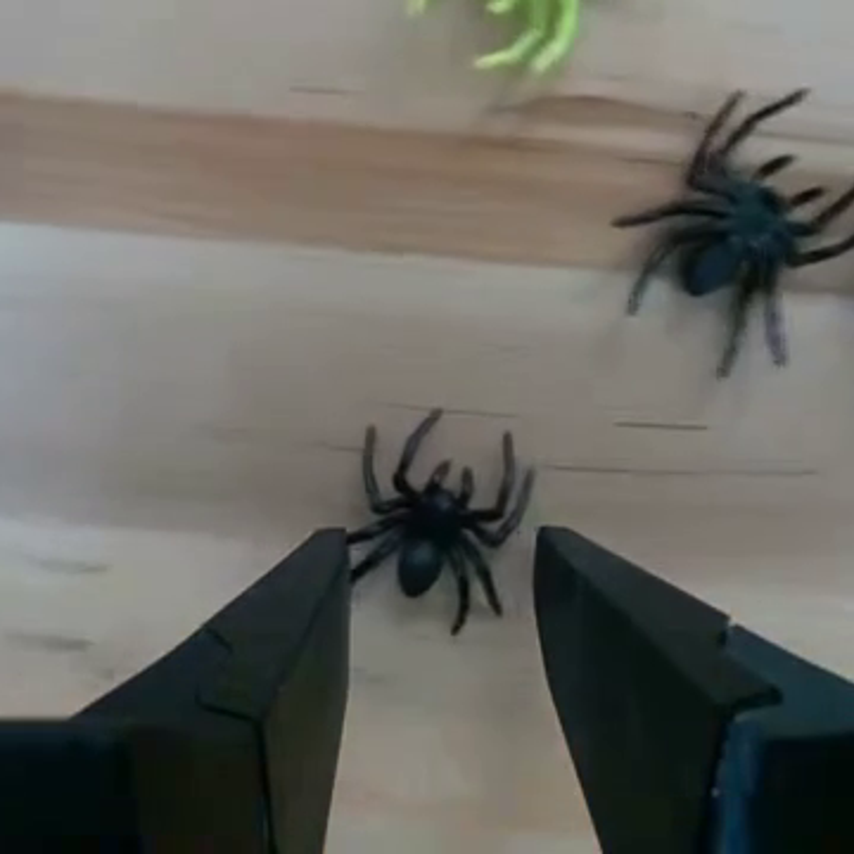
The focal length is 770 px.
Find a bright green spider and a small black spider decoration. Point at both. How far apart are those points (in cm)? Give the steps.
Bright green spider: at (542, 46), depth ≈ 9.9 cm
Small black spider decoration: at (425, 530), depth ≈ 11.4 cm
Gap in the image plane ≈ 6.6 cm
Depth gap = 11.4 − 9.9 = 1.5 cm
Distance = √(gap in the image plane² + depth gap²) = √(6.6² + 1.5²) = 6.8 cm
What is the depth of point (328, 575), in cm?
8.6
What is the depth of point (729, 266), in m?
0.102
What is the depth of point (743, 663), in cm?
6.7
